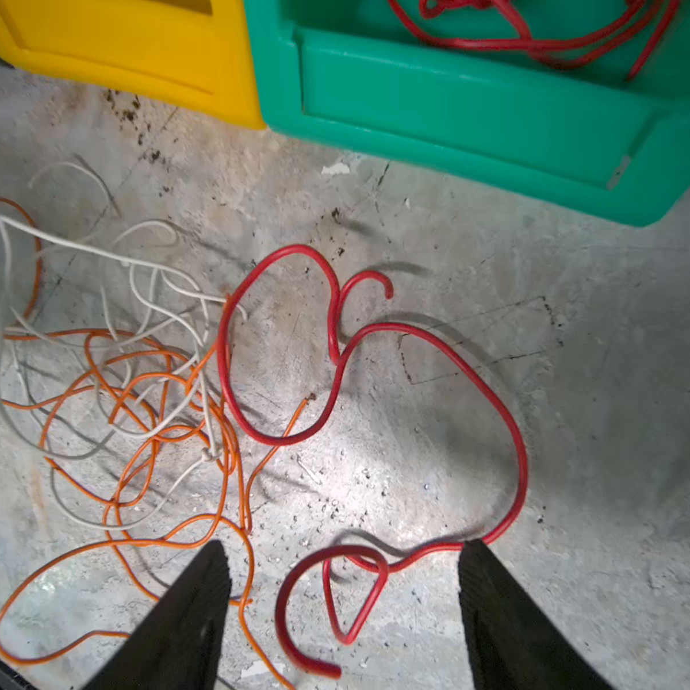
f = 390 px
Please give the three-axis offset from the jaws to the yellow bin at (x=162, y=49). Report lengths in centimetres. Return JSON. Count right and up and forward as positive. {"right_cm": -5.7, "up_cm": 11.0, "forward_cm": 9.2}
